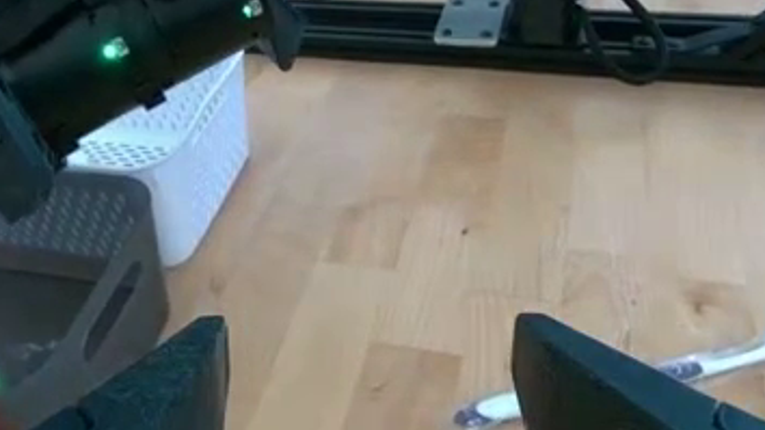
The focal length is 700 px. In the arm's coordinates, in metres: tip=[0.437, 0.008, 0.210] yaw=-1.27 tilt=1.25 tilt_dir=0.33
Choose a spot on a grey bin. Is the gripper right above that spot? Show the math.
Grey bin: at (72, 262)
Where the gripper would land: below the picture
Error right in the picture ≈ -0.171 m
Error up in the picture ≈ 0.247 m
Picture right, in the arm's axes = (cos(yaw), sin(yaw)) = (cos(-1.27), sin(-1.27)) = (0.296, -0.955)
Picture up, in the arm's axes = (-sin(yaw), cos(yaw)) = (0.955, 0.296)
Move = error right · picture right + error up · picture up = -0.171 · (0.296, -0.955) + 0.247 · (0.955, 0.296) = (0.185, 0.236) m
Target = tip + move = (0.437, 0.008) + (0.185, 0.236) = (0.622, 0.244) m
Distance to move = √(0.185² + 0.236²) = 0.300 m
Lined up (within 0.02 m)? 0.300 ≥ 0.02, so no
